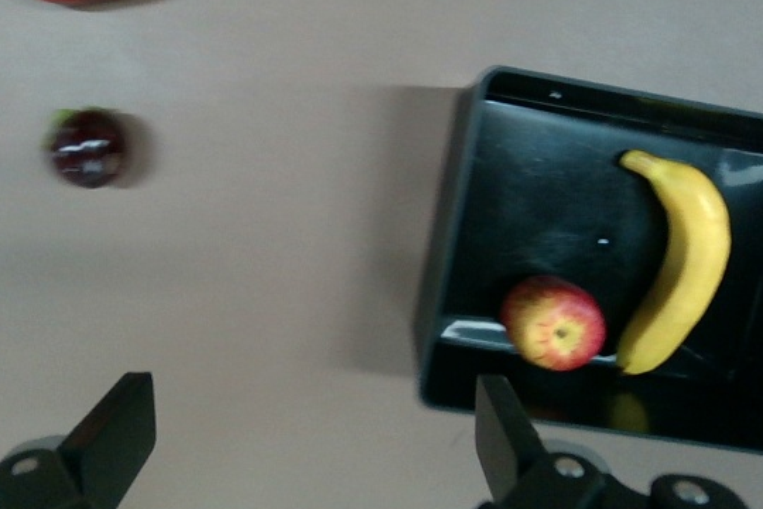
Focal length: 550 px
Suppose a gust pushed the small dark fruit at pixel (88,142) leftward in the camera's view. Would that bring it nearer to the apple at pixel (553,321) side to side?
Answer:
No
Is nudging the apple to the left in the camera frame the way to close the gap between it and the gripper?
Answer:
Yes
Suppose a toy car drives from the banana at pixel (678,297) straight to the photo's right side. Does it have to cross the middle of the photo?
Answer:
No
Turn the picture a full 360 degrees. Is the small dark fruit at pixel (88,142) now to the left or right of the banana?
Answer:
Left
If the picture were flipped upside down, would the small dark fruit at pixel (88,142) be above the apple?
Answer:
No
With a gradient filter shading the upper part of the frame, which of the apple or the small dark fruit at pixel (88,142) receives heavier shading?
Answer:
The small dark fruit
